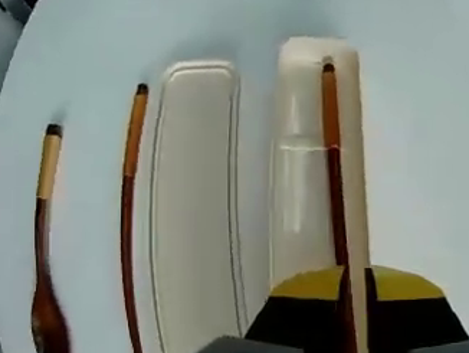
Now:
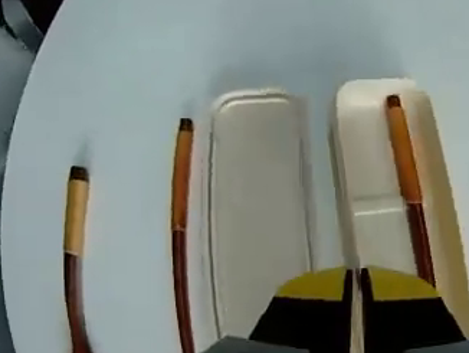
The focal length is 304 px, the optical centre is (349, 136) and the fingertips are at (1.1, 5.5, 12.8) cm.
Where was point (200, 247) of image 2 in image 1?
[144, 191]
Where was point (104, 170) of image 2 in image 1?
[74, 129]
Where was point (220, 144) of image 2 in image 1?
[167, 108]
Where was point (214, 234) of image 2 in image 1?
[156, 181]
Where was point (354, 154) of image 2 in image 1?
[287, 105]
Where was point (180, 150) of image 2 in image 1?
[135, 111]
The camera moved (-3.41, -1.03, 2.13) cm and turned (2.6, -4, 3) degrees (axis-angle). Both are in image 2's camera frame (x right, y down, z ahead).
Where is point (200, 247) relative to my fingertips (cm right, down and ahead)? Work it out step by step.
Match in image 1: (144, 191)
Lens distortion: noticeable, but triangulation still works here
Without the rotation = (144, 191) rotated by (-2.6, 4, -3) degrees = (175, 213)
Parallax in y = 213 - 247 = -34 px
Pixels from centre = 213 - 136 = 77 px
Depth = (focal length · move down - pixels from centre · move ahead) / parallax = (304 · (-1.03) - 77 · 2.13) / (-34) = (-313.12 - 164.01) / (-34) = -477.13 / (-34) = 14.0 cm
Right of the camera ≈ -7.9 cm
Down from the camera ≈ 5.9 cm
From the fingertips = (right, down, depth) - fingertips = (-7.9, 5.9, 14.0) - (1.1, 5.5, 12.8) = (-9.0, 0.4, 1.2) cm
Is that point where the fingertips would close? no
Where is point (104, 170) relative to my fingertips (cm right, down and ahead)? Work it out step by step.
Match in image 1: (74, 129)
Lens distortion: too large to triangulate
Estimated depth ≈ 14.6 cm
Right of the camera ≈ -15.6 cm
Down from the camera ≈ 2.2 cm
From the fingertips = (right, down, depth) - fingertips = (-15.6, 2.2, 14.6) - (1.1, 5.5, 12.8) = (-16.7, -3.3, 1.8) cm
Is that point where the fingertips would close? no
